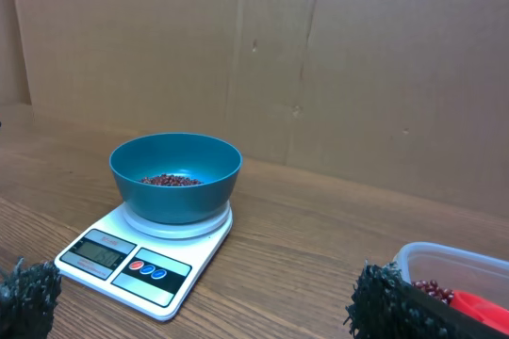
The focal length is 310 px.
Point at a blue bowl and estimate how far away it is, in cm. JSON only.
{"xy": [195, 155], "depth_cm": 46.7}
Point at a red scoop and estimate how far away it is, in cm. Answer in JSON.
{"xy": [480, 309], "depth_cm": 26.2}
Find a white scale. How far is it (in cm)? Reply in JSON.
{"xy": [136, 258], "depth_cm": 33.8}
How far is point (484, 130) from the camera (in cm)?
47.5
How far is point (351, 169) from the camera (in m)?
0.59
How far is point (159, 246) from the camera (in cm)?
35.3
